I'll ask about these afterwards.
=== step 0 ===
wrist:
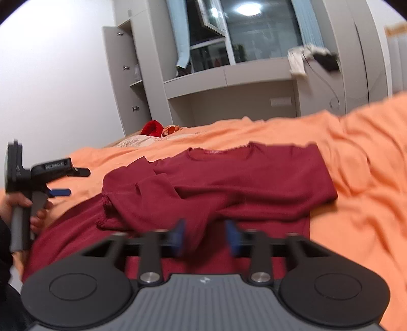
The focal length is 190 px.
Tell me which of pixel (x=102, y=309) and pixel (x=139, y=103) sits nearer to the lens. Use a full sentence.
In this photo, of pixel (x=102, y=309) and pixel (x=139, y=103), the one closer to the camera is pixel (x=102, y=309).
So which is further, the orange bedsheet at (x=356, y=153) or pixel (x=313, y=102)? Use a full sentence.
Of the orange bedsheet at (x=356, y=153) and pixel (x=313, y=102), the more remote from the camera is pixel (x=313, y=102).
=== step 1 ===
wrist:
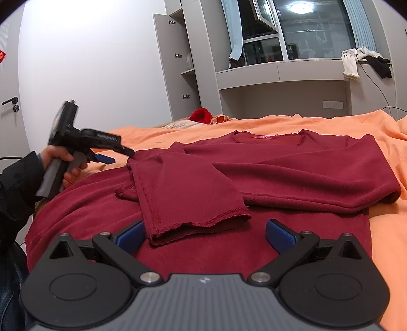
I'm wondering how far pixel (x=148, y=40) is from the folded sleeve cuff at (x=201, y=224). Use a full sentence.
The 3D distance between the folded sleeve cuff at (x=201, y=224) and pixel (x=148, y=40) comes to 7.7 ft.
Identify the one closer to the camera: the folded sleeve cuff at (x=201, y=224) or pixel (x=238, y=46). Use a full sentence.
The folded sleeve cuff at (x=201, y=224) and pixel (x=238, y=46) differ in depth, and the closer of them is the folded sleeve cuff at (x=201, y=224).
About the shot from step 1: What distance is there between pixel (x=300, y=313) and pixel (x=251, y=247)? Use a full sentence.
Pixel (x=300, y=313) and pixel (x=251, y=247) are 0.3 ft apart.
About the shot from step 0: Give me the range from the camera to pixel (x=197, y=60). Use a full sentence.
Pixel (x=197, y=60) lies at roughly 7.3 ft from the camera.
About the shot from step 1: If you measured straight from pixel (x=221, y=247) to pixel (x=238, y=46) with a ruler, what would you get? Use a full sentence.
A straight line from pixel (x=221, y=247) to pixel (x=238, y=46) would be 7.7 ft long.
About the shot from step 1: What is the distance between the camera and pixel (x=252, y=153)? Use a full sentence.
The camera sees pixel (x=252, y=153) at a depth of 1.0 ft.
